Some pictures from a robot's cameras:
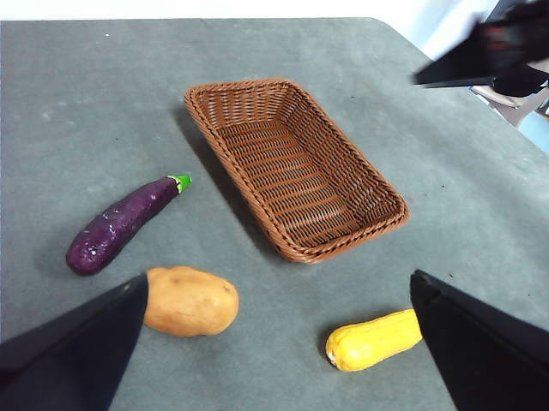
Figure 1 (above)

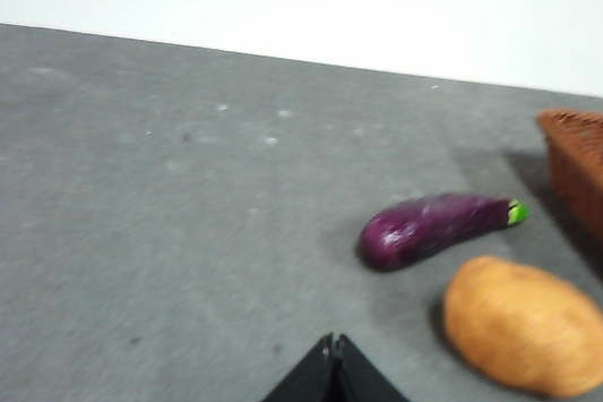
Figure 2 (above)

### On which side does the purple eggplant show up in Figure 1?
Left

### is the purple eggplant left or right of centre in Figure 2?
Right

